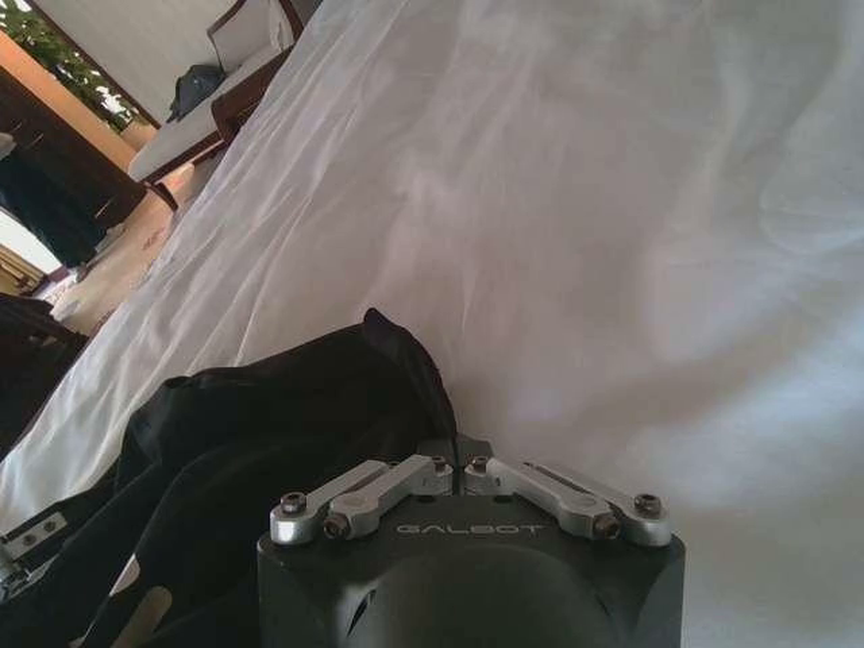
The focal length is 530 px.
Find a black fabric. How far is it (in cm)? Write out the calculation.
Location: (203, 80)
Opposite edges: (171, 110), (214, 66)
Size in the image = √((214 − 171)² + (110 − 66)²) = 62 px
True size ≈ 40.6 cm
Distance from the camera = focal length × true size ÷ size in the image = 530 × 40.6 ÷ 62 = 347.1 cm
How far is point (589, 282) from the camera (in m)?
0.236
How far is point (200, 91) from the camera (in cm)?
322.5
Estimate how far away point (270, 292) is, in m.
0.384
